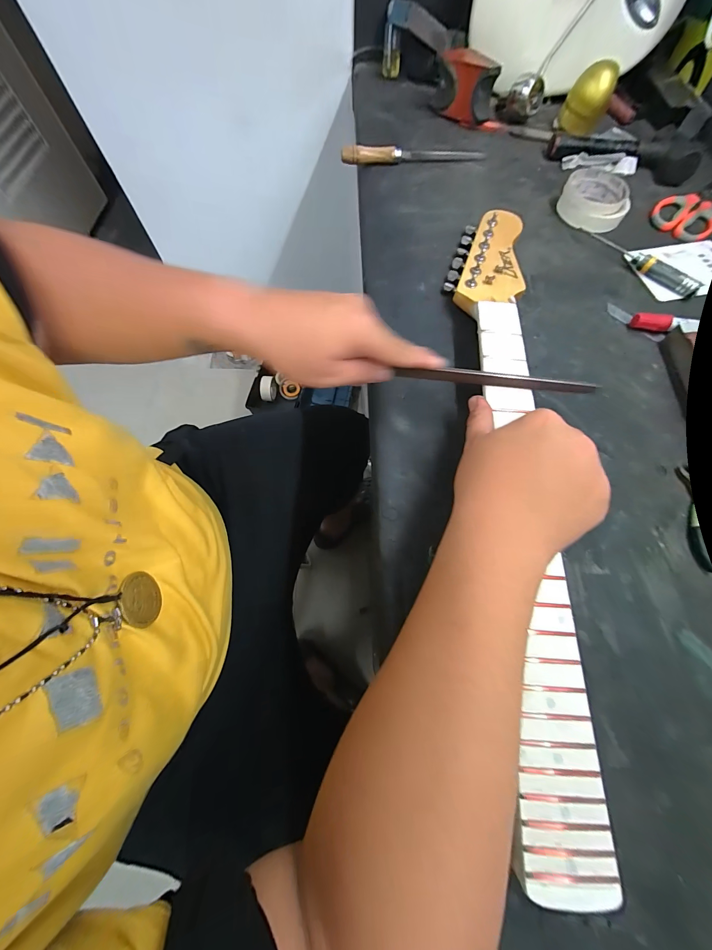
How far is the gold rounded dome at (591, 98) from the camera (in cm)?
50.1
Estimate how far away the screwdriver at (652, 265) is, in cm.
40.7
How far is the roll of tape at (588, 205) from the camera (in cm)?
44.5
